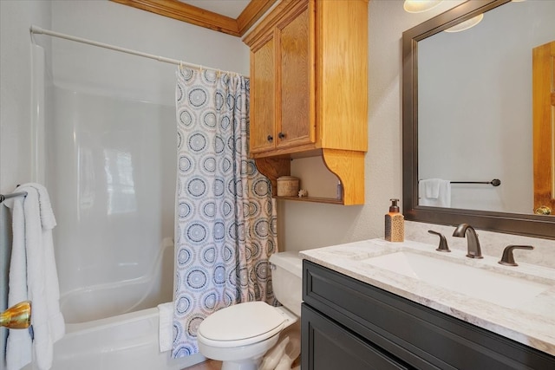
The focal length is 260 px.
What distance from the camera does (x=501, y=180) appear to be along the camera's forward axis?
95 centimetres

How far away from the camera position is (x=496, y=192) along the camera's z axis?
962mm

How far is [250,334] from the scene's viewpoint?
1.27 meters

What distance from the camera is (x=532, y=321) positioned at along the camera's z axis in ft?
1.70

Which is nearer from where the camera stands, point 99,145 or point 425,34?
point 425,34

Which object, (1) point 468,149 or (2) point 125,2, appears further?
(2) point 125,2

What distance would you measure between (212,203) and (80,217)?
112 cm

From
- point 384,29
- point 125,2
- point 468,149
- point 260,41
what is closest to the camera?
point 468,149

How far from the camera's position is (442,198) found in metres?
1.12

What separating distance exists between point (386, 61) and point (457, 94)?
0.38m

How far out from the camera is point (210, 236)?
1726 millimetres

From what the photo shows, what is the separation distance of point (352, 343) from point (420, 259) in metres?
0.44

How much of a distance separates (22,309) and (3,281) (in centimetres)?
50

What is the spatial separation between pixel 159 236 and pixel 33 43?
1521 millimetres

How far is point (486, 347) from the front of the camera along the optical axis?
0.52 meters

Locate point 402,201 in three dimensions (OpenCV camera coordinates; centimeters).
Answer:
(59, 8, 124)

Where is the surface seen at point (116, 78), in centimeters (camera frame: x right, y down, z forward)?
(-128, -85, 208)

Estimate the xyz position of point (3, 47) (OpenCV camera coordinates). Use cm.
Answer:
(-93, -47, 88)

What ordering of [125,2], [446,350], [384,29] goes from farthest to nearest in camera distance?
[125,2] → [384,29] → [446,350]

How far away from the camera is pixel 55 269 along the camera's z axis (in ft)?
3.58

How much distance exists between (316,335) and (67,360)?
4.52ft

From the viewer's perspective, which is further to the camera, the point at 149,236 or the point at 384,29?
the point at 149,236

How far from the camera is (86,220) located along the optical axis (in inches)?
79.4
